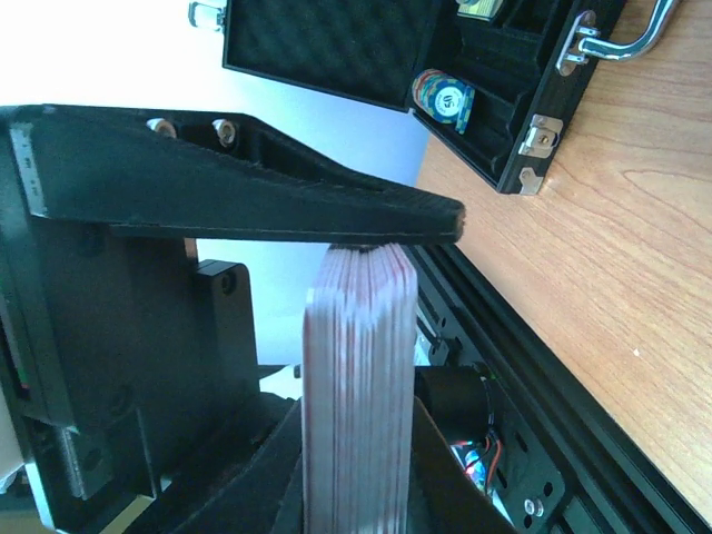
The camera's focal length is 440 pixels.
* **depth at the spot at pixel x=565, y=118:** 11.4 inches
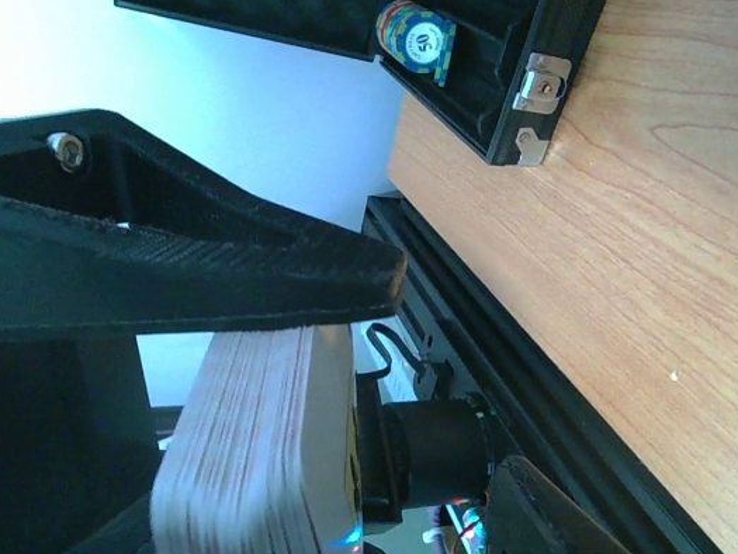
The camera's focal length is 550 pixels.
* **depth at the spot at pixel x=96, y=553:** 2.2 inches
